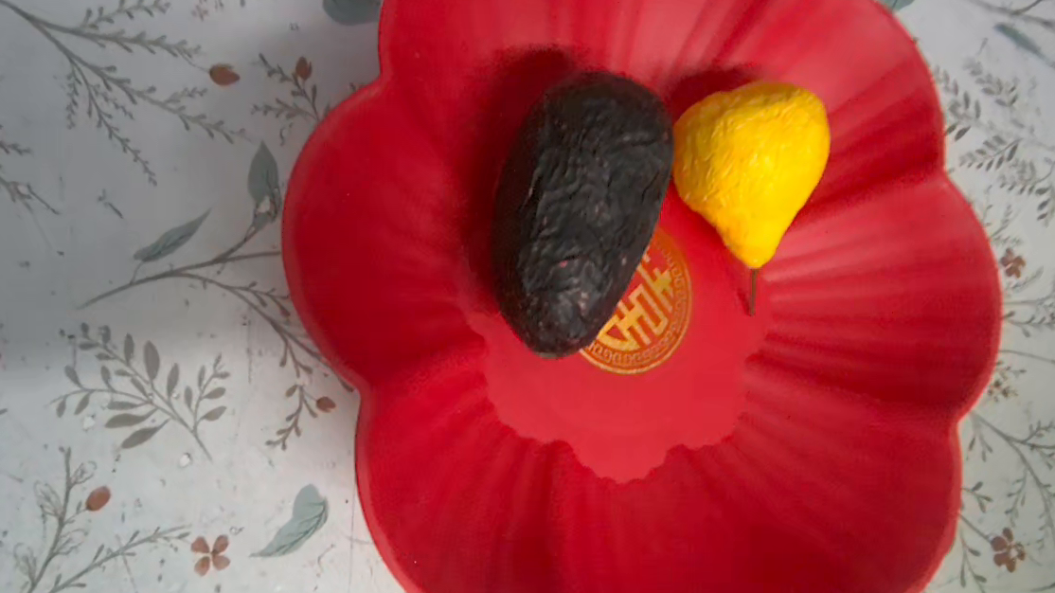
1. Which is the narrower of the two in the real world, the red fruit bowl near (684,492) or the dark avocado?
The dark avocado.
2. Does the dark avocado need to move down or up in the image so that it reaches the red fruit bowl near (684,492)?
Down.
